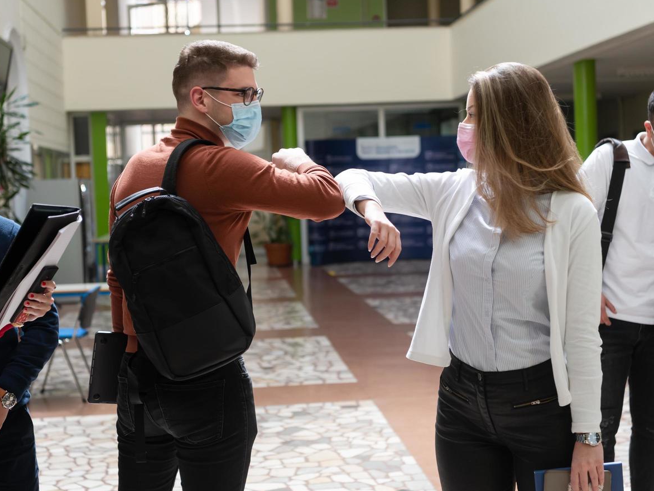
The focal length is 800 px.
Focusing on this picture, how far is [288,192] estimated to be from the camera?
175cm

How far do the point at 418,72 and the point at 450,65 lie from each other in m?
0.62

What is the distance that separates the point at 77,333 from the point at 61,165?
30.2ft

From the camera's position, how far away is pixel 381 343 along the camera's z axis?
742 cm

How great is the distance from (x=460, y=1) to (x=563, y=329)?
18388 millimetres

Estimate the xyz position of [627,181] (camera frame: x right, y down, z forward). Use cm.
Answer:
(110, -23, 296)

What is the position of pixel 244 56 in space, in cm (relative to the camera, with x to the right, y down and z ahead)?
(-20, -45, 191)

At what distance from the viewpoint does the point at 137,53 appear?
14.6 meters

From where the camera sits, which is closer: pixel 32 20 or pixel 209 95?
pixel 209 95

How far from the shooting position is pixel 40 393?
5968mm

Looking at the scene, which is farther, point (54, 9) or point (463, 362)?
point (54, 9)

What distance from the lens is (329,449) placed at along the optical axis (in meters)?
4.42

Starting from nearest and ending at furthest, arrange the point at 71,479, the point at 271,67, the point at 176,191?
1. the point at 176,191
2. the point at 71,479
3. the point at 271,67

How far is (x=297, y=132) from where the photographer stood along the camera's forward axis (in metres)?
15.6

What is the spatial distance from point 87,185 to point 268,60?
4.57 m

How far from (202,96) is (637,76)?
1235 centimetres

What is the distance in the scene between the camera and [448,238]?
2.02m

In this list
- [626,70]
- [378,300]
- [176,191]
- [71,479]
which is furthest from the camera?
[626,70]

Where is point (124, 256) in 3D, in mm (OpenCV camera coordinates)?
(-439, 23, 1733)

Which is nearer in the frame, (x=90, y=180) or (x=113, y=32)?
(x=90, y=180)

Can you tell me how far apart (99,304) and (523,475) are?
33.6ft

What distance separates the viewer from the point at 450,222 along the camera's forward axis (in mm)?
2060

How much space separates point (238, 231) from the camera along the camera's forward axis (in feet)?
6.19
